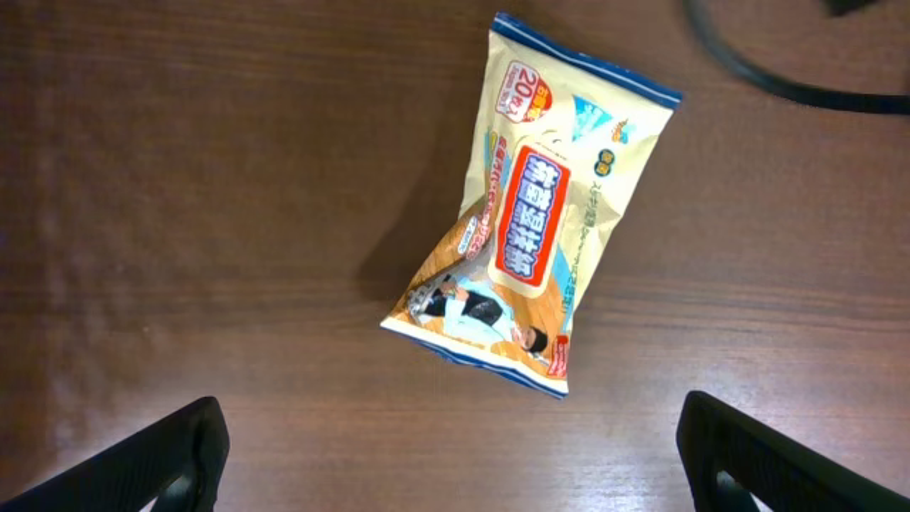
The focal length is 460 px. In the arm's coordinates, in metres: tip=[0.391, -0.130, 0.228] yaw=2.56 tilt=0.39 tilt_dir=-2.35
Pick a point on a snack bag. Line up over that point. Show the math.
Snack bag: at (573, 115)
Going straight down, the gripper lands at: (430, 288)
Gap right in the image ≈ 0.094 m
Gap up in the image ≈ 0.112 m
Image right, in the arm's axes = (cos(yaw), sin(yaw)) = (cos(2.56), sin(2.56)) = (-0.836, 0.549)
Image up, in the arm's axes = (-sin(yaw), cos(yaw)) = (-0.549, -0.836)
Move = gap right × image right + gap up × image up = 0.094 × (-0.836, 0.549) + 0.112 × (-0.549, -0.836) = (-0.140, -0.042) m
New position = tip + move = (0.391, -0.130) + (-0.140, -0.042) = (0.251, -0.172) m
Distance to move = √((-0.140)² + (-0.042)²) = 0.146 m
Lined up already (within 0.02 m)? 0.146 ≥ 0.02, so no
